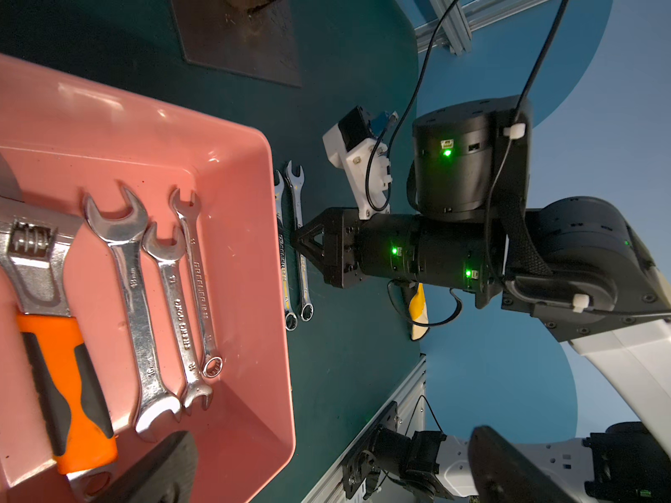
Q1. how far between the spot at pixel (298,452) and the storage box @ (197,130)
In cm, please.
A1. about 36.3 cm

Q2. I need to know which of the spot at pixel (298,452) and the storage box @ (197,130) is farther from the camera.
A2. the spot at pixel (298,452)

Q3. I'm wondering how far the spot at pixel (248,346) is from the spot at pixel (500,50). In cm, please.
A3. about 66.9 cm

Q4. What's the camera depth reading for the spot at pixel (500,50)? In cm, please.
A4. about 55.4 cm

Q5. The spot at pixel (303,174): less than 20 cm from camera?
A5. no

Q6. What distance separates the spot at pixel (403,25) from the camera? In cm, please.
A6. about 54.4 cm

